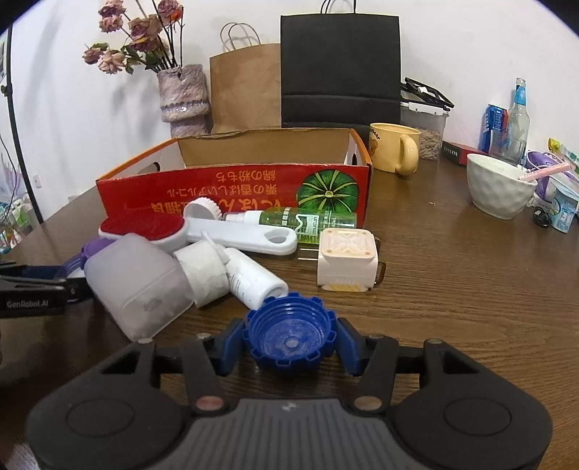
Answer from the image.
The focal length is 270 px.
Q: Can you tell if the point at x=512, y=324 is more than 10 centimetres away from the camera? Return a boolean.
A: true
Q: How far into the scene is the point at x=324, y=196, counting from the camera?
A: 25.3 centimetres
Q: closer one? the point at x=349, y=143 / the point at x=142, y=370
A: the point at x=142, y=370
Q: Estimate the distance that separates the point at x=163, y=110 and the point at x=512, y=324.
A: 79.3 centimetres
